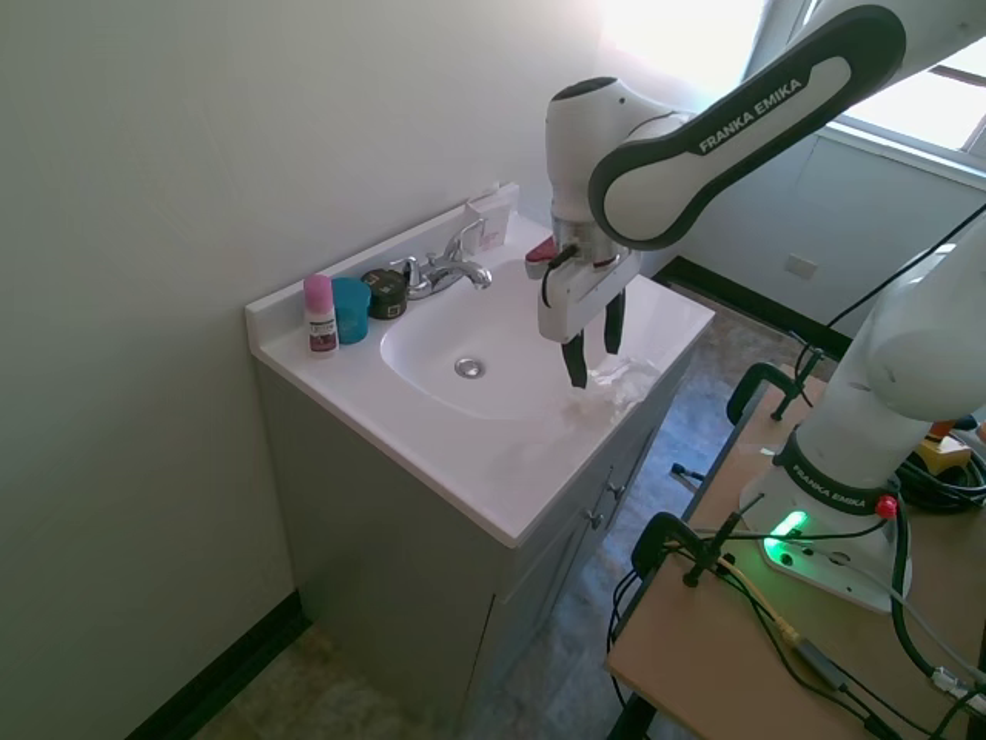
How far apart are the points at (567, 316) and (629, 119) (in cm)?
20.9
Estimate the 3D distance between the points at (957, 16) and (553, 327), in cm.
41.3
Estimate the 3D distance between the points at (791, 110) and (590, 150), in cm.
19.5
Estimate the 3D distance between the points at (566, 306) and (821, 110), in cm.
29.4
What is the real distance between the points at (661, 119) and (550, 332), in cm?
24.2
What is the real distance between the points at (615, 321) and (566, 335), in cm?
14.5
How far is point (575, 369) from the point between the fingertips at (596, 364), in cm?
5.9
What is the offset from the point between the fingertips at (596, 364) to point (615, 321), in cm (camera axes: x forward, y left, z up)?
-0.7, -2.3, 5.7
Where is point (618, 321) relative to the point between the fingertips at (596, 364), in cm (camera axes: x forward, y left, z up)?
-0.7, -2.7, 5.7
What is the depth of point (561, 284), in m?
0.65
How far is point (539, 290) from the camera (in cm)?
66.8
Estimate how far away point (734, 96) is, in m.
0.47
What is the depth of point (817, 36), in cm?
44.1
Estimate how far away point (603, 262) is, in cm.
69.3
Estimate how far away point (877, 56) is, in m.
0.43
